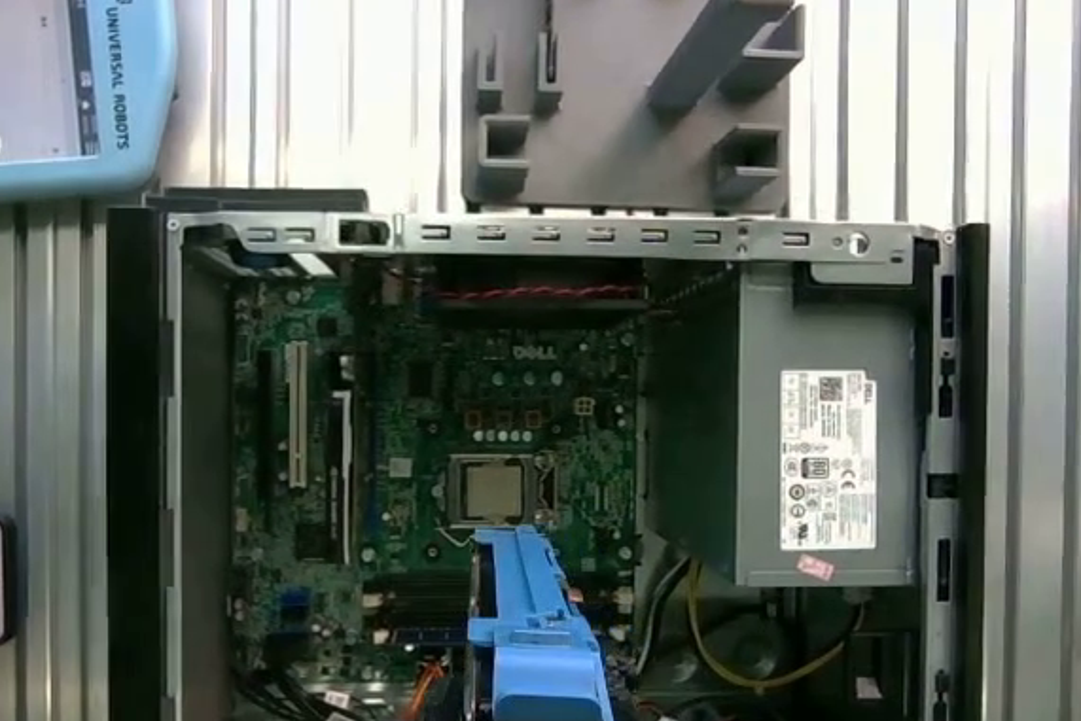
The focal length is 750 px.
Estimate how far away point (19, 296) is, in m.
0.456
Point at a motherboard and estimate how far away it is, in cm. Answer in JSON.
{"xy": [402, 428], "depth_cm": 45.2}
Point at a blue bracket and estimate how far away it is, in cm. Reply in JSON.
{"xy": [549, 678], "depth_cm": 12.6}
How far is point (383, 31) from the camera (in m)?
0.462
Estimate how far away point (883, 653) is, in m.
0.325
